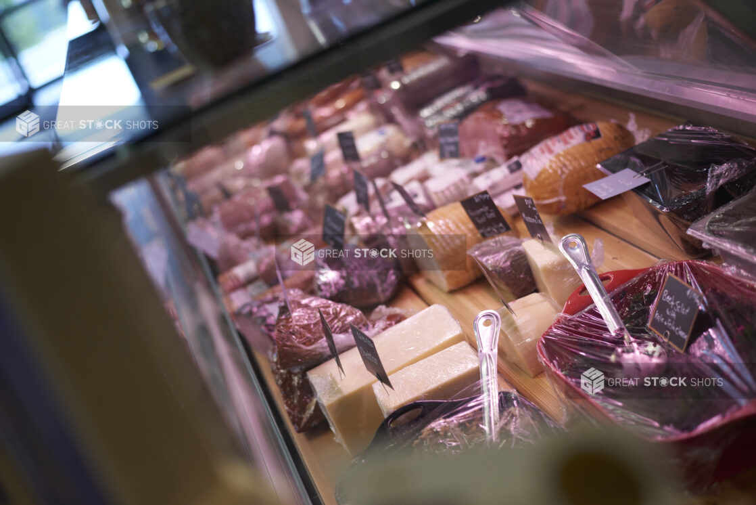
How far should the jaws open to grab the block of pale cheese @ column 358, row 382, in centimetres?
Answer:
9.8 cm.
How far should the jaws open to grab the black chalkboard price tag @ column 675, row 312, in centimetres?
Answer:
4.7 cm.
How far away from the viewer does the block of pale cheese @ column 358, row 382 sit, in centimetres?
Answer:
86.6 cm.
